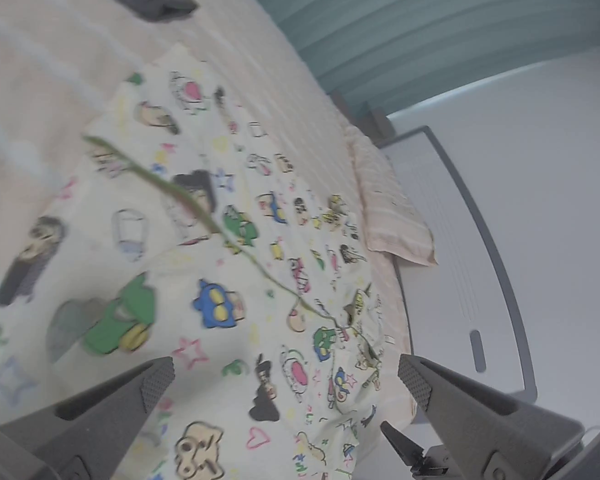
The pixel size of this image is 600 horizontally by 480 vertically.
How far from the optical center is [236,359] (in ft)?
0.575

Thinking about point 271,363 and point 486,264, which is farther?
point 486,264

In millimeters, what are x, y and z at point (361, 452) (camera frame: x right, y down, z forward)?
(107, 349, 303)

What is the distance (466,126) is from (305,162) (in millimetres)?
1310

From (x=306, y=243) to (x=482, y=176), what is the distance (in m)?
1.141

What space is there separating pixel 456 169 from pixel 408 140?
37.3cm

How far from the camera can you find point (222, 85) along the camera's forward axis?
27.1 centimetres

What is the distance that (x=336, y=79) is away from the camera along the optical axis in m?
1.378

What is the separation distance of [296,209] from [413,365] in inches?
11.91

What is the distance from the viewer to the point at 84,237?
0.108m

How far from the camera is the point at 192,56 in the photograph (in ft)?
0.747

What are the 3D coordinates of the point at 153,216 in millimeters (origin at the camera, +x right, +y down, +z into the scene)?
(-104, -17, 151)

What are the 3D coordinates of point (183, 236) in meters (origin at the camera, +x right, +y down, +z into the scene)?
(-0.089, -0.003, 0.169)

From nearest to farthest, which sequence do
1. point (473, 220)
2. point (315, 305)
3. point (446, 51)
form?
point (315, 305) → point (473, 220) → point (446, 51)

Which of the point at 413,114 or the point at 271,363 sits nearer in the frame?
the point at 271,363

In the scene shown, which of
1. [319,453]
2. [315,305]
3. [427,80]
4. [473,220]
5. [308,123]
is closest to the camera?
[319,453]

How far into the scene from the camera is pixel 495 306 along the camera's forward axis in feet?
2.321

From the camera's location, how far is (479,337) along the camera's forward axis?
69.1 centimetres

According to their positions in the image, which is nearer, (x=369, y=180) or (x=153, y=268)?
(x=153, y=268)

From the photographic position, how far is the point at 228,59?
0.332m

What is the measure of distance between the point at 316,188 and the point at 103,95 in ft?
1.283

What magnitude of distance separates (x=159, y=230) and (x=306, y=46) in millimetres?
1532

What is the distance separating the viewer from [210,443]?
5.06 inches
